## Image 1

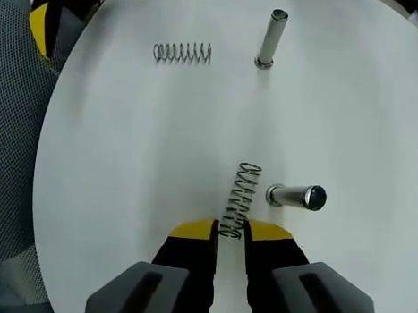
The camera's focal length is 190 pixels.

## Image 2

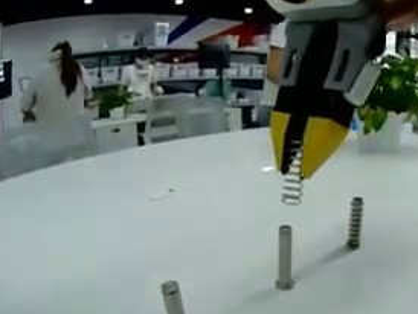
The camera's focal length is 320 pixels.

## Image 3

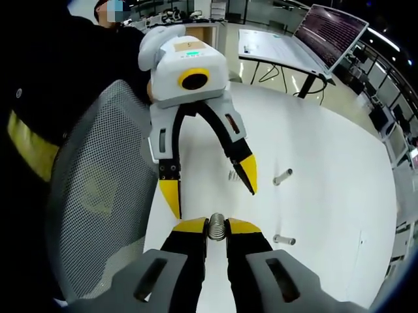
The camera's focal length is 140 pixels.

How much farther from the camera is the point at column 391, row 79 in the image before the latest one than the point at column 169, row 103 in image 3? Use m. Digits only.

0.662

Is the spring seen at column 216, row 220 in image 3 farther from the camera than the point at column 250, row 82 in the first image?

No.

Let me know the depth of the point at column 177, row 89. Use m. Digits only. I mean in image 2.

5.468

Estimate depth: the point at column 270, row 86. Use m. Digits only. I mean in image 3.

1.644

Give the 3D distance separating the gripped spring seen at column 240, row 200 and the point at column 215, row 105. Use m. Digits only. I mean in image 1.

0.074

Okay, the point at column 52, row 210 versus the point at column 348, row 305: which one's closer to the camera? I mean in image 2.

point at column 348, row 305

